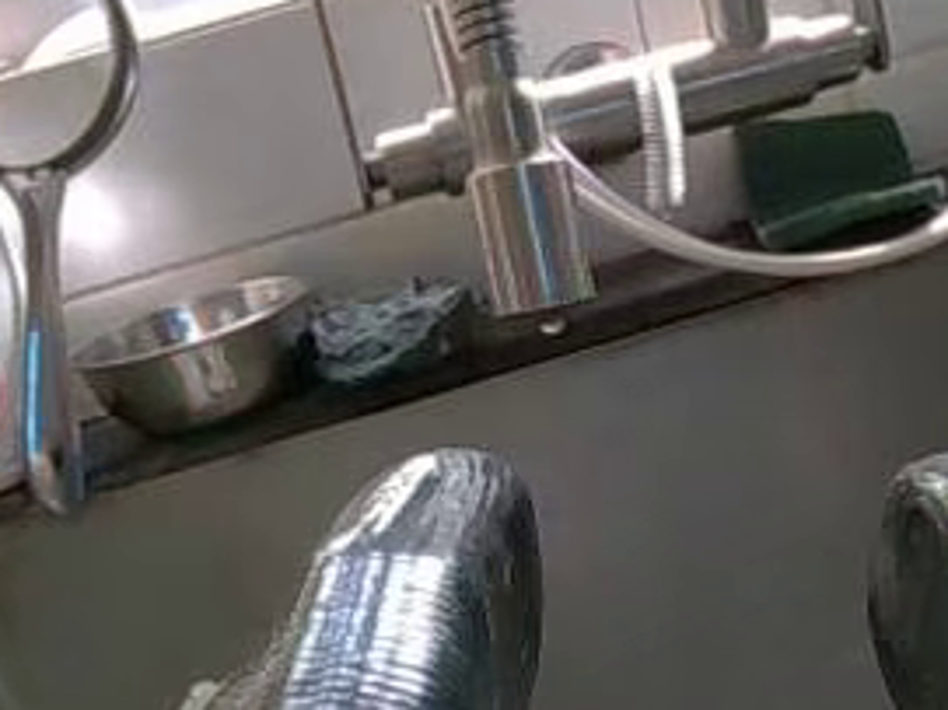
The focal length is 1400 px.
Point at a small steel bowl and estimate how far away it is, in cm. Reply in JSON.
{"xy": [208, 361], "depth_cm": 46.4}
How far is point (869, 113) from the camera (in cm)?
53.6
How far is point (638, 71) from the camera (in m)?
0.48
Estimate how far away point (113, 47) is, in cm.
47.3
